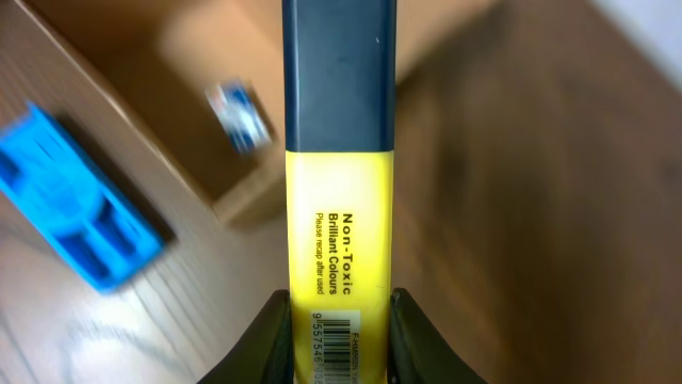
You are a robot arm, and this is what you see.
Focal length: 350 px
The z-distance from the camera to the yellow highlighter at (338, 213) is seven centimetres.
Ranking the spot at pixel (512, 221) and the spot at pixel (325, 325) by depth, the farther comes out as the spot at pixel (512, 221).
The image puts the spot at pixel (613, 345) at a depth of thirty centimetres.
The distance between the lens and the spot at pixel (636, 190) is thirty-four centimetres.
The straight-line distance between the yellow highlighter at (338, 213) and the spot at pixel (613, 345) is thirty-six centimetres.
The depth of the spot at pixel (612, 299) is thirty-one centimetres.
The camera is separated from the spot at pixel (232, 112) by twenty-eight centimetres.
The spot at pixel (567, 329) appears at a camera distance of thirty centimetres.
